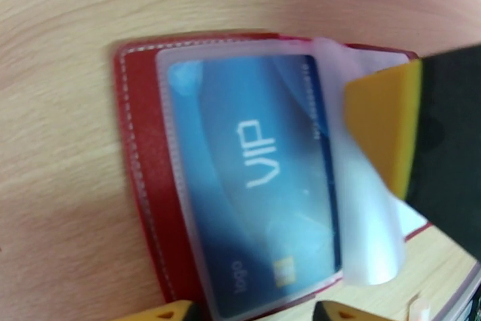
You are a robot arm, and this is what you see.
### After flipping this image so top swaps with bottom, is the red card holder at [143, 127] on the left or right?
left

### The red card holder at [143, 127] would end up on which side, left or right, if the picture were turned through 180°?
right

